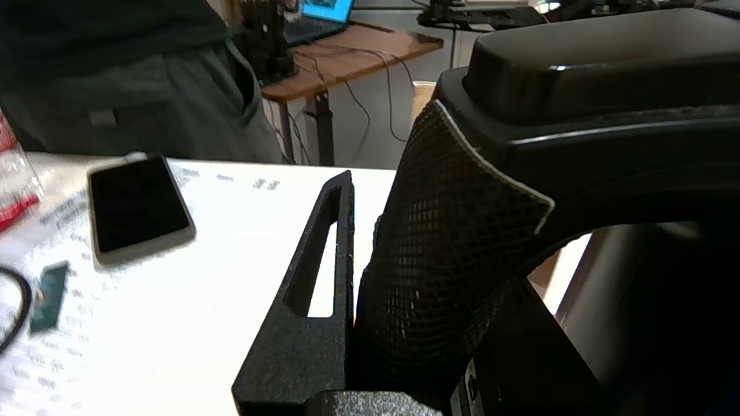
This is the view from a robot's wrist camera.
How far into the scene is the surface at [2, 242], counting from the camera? Roughly 35.4cm.
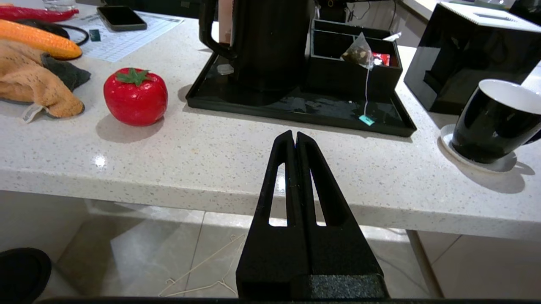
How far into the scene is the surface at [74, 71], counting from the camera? Roughly 41.3cm.
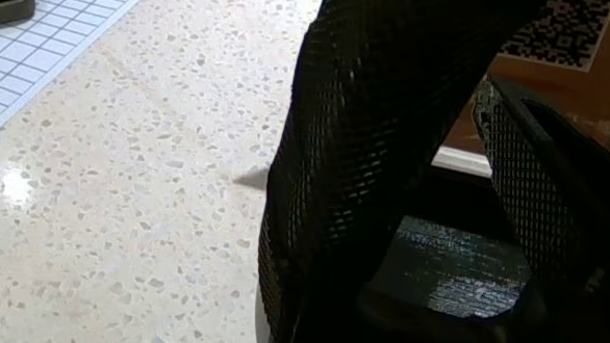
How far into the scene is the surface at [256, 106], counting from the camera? Roughly 30.9cm.
